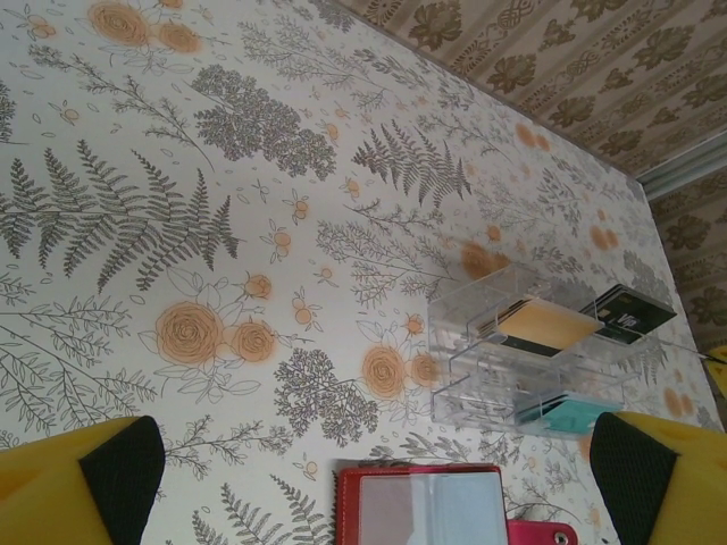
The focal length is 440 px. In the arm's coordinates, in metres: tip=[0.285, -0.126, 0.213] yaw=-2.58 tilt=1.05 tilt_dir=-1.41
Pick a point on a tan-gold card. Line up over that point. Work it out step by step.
Tan-gold card: pixel (545, 324)
Going straight down, the gripper lands at: (170, 474)
Error right in the image: about 0.236 m
Error up in the image: about 0.106 m
Image right, in the arm's axes = (cos(yaw), sin(yaw)) = (cos(-2.58), sin(-2.58)) = (-0.846, -0.533)
Image up, in the arm's axes = (-sin(yaw), cos(yaw)) = (0.533, -0.846)
Move = error right * image right + error up * image up = 0.236 * (-0.846, -0.533) + 0.106 * (0.533, -0.846) = (-0.143, -0.215) m
New position = tip + move = (0.285, -0.126) + (-0.143, -0.215) = (0.142, -0.341) m
Length of the move = sqrt((-0.143)^2 + (-0.215)^2) = 0.258 m
Lined up before the move (within 0.02 m)? 0.258 >= 0.02, so no
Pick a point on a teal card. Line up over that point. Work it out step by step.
Teal card: pixel (562, 412)
Going straight down, the gripper lands at: (170, 474)
Error right in the image: about 0.309 m
Error up in the image: about 0.053 m
Image right, in the arm's axes = (cos(yaw), sin(yaw)) = (cos(-2.58), sin(-2.58)) = (-0.846, -0.533)
Image up, in the arm's axes = (-sin(yaw), cos(yaw)) = (0.533, -0.846)
Move = error right * image right + error up * image up = 0.309 * (-0.846, -0.533) + 0.053 * (0.533, -0.846) = (-0.233, -0.210) m
New position = tip + move = (0.285, -0.126) + (-0.233, -0.210) = (0.052, -0.336) m
Length of the move = sqrt((-0.233)^2 + (-0.210)^2) = 0.314 m
Lined up before the move (within 0.02 m)? 0.314 >= 0.02, so no
